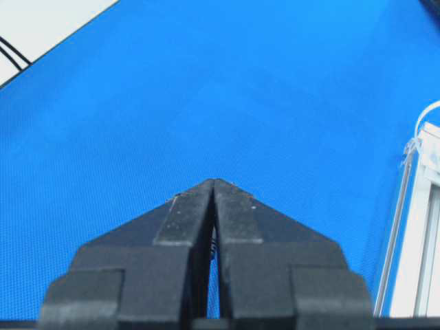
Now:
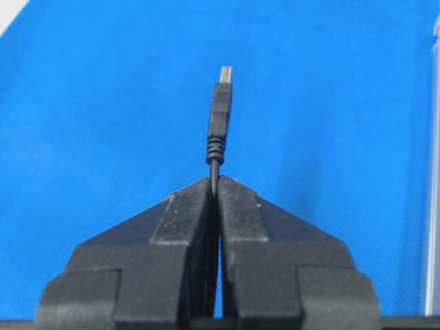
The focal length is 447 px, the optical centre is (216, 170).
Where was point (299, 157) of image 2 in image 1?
hidden
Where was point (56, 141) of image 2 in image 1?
[73, 156]
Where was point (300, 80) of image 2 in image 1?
[292, 161]
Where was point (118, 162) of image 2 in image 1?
[125, 188]
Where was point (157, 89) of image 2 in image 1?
[172, 135]
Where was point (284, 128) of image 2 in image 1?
[271, 197]
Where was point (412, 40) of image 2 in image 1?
[389, 154]
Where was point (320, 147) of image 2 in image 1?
[298, 221]
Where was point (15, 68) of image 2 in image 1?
[51, 83]
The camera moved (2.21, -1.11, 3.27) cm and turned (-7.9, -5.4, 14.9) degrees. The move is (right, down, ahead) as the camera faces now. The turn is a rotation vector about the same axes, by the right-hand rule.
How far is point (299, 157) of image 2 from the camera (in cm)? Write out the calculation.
In image 1: hidden, so can't triangulate
Depth by eye ≈ 23.4 cm
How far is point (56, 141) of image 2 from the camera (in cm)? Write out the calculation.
In image 1: (73, 156)
Lens distortion: small
With the camera's turn undone = (73, 156) rotated by (7.9, 5.4, -14.9) degrees = (110, 127)
Parallax in x = 110 − 56 = 54 px
Pixels from centre = 110 − 216 = -106 px
Depth = (focal length × move right − pixels from centre × move ahead) / parallax = (447 × 2.21 − (-106) × 3.27) / 54 = (987.87 − (-346.62)) / 54 = 1334.49 / 54 = 24.7 cm
